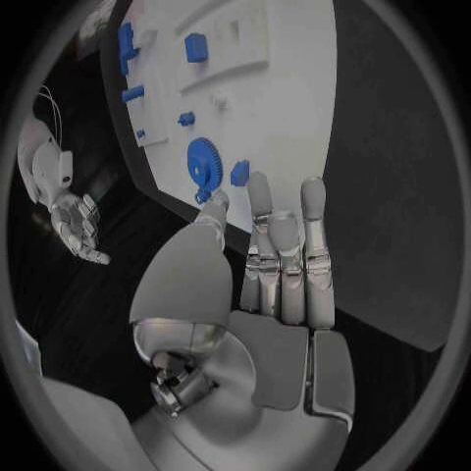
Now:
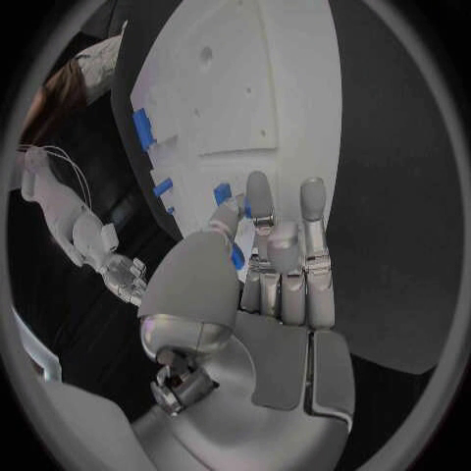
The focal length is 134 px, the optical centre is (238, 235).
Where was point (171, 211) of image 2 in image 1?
[140, 136]
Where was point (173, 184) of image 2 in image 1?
[144, 93]
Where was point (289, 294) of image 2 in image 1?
moved
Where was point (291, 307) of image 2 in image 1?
moved
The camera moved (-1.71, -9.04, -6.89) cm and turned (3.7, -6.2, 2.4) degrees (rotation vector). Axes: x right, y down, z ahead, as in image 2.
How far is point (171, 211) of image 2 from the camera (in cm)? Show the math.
Same point in image 1: (140, 136)
Lens distortion: too large to triangulate
Depth ~ 28.8 cm
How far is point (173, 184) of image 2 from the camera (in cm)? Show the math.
Same point in image 1: (144, 93)
Lens distortion: too large to triangulate
Depth ~ 23.3 cm
